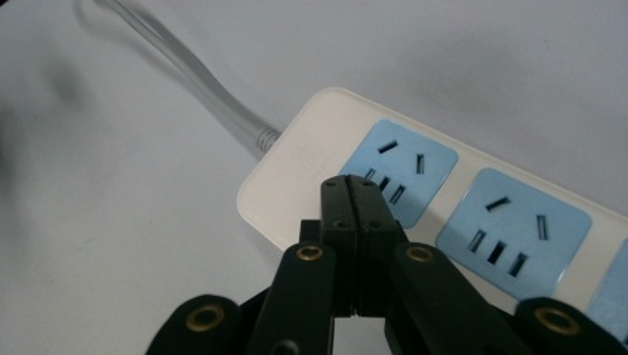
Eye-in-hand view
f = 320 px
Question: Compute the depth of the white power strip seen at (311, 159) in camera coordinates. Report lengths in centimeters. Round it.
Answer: 13 centimeters

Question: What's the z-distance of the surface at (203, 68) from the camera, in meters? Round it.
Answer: 0.21 meters

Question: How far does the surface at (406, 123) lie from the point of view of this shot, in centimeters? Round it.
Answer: 12 centimeters

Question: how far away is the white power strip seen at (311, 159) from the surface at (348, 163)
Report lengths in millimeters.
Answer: 16 millimeters

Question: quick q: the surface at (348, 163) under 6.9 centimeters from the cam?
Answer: no

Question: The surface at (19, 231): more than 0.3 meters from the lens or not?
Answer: no

